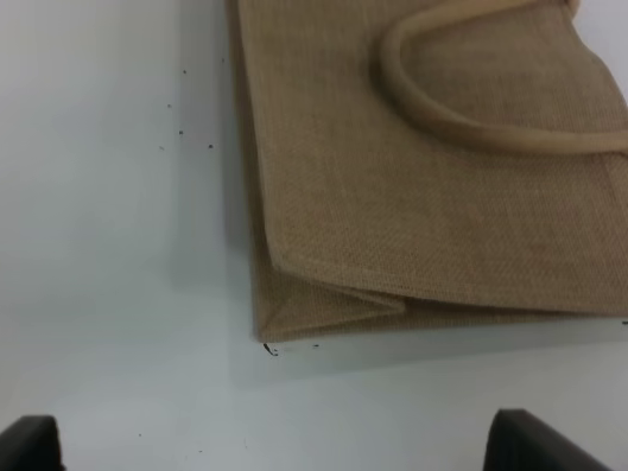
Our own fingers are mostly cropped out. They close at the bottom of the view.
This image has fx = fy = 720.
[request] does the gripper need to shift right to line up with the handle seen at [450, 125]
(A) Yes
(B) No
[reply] A
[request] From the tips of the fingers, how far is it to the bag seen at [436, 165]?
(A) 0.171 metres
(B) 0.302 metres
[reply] B
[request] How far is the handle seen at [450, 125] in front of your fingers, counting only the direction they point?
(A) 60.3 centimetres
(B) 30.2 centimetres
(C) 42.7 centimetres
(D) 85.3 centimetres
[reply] B
